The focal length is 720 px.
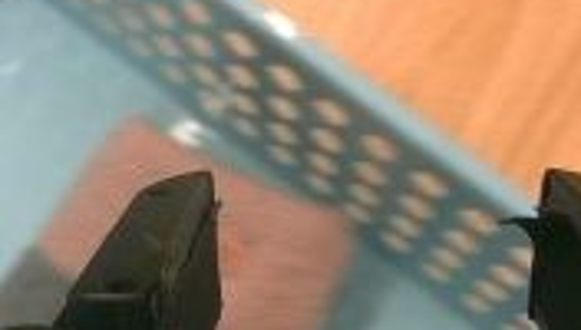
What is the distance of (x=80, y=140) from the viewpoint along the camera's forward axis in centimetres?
25.0

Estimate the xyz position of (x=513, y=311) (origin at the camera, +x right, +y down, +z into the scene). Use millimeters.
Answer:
(63, 42, 196)

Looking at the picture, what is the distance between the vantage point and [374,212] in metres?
0.209

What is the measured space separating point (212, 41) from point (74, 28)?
3.52 inches

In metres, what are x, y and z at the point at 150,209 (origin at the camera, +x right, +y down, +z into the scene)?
(-0.019, 0.006, 0.097)

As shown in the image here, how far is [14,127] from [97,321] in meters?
0.193

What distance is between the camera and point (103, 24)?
0.244 m

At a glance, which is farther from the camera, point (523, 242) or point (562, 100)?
point (562, 100)

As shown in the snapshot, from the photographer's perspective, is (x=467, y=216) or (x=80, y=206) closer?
(x=467, y=216)

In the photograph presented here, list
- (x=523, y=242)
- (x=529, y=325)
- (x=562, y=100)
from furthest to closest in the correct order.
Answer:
1. (x=562, y=100)
2. (x=529, y=325)
3. (x=523, y=242)

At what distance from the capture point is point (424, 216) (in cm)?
18.7

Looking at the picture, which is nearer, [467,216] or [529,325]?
[467,216]

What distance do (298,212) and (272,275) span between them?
19 millimetres

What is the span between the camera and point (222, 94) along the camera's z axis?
0.220 m

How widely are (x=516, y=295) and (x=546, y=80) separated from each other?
10.5 cm

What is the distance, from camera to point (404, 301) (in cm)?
22.9

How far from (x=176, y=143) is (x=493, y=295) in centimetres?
10.2

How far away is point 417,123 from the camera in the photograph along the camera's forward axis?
0.537ft

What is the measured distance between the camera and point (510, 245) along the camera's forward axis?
169 millimetres

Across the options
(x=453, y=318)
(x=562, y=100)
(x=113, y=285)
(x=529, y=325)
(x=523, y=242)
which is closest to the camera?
(x=113, y=285)

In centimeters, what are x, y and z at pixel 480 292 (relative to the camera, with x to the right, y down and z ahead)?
(5.5, 3.7, 20.0)

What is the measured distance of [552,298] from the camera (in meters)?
0.103

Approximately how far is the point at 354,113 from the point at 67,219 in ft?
0.307
